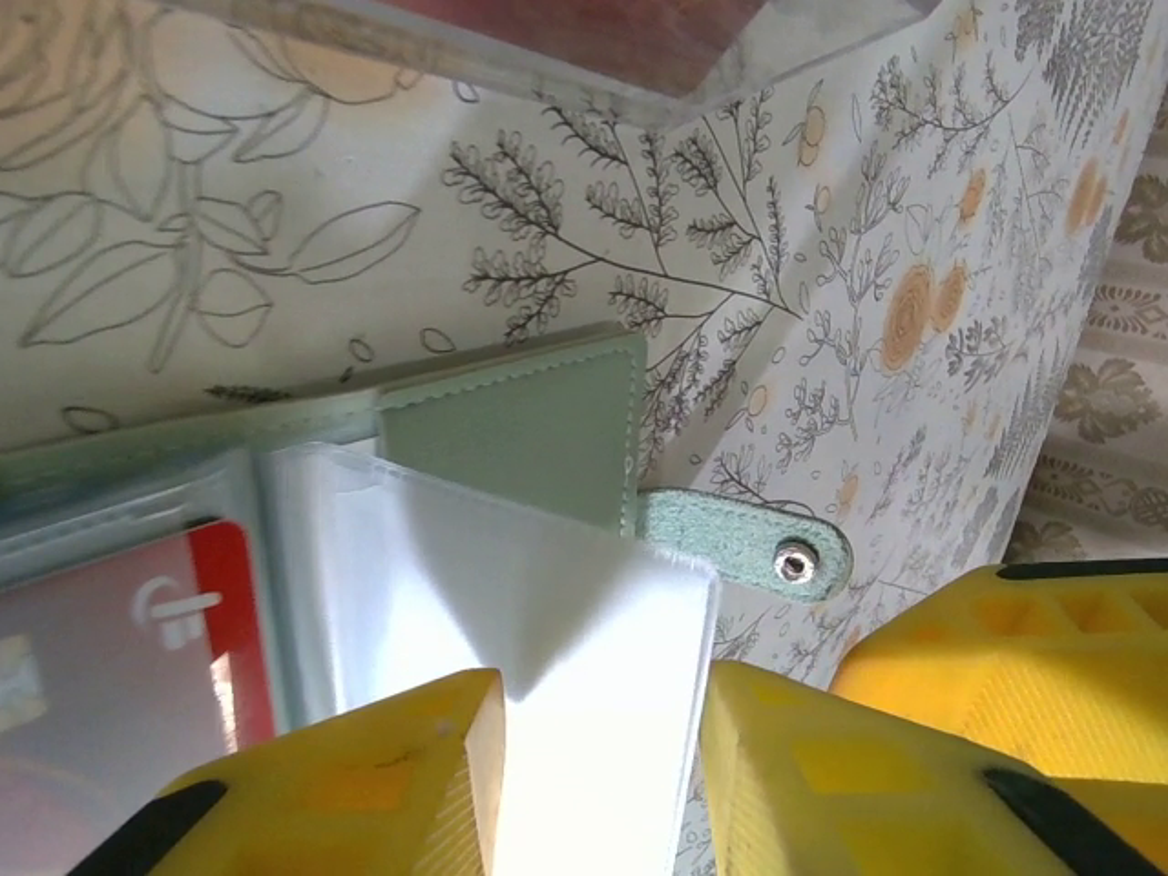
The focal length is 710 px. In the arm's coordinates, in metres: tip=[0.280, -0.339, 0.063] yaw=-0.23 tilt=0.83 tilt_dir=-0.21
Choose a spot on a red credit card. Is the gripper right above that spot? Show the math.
Red credit card: at (132, 648)
Spot straight below the gripper: (603, 699)
Error right in the picture ≈ -0.042 m
Error up in the picture ≈ 0.016 m
Picture right, in the arm's axes = (cos(yaw), sin(yaw)) = (cos(-0.23), sin(-0.23)) = (0.974, -0.228)
Picture up, in the arm's axes = (-sin(yaw), cos(yaw)) = (0.228, 0.974)
Move = error right * picture right + error up * picture up = -0.042 * (0.974, -0.228) + 0.016 * (0.228, 0.974) = (-0.037, 0.025) m
New position = tip + move = (0.280, -0.339) + (-0.037, 0.025) = (0.243, -0.314) m
Distance to move = sqrt((-0.037)^2 + 0.025^2) = 0.045 m
Lined up (within 0.02 m)? 0.045 >= 0.02, so no
